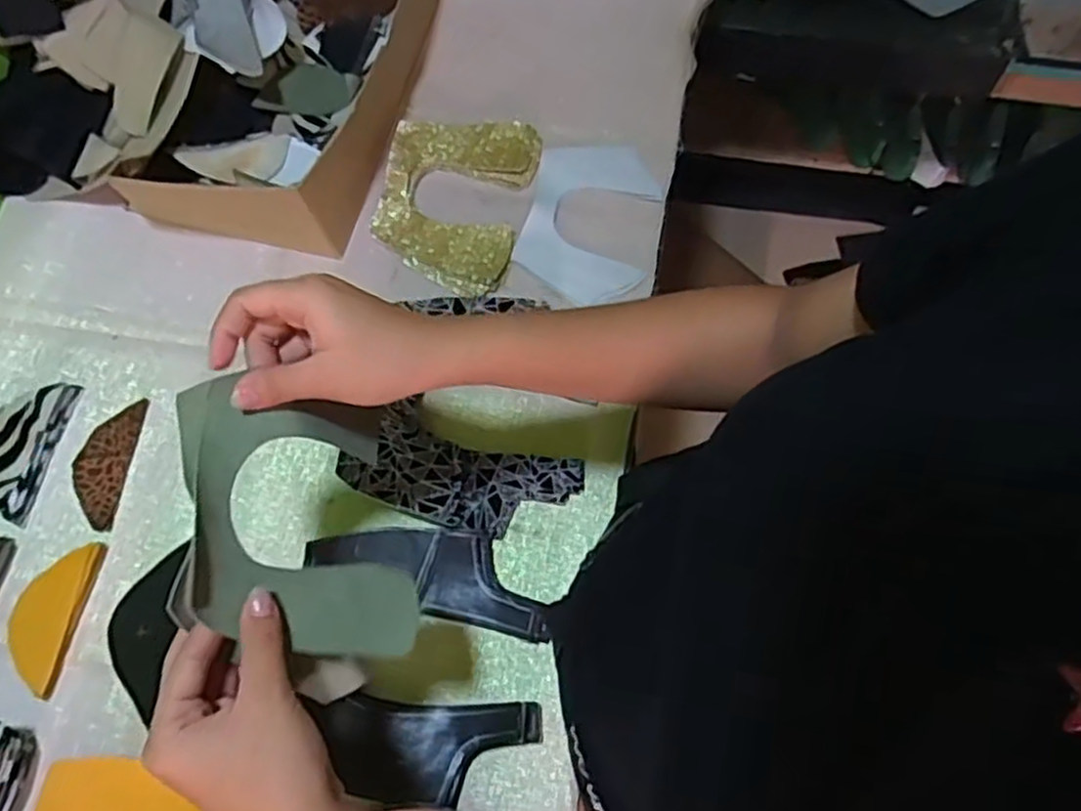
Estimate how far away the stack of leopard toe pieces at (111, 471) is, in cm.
61.6
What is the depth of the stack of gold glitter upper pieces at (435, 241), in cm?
67.9
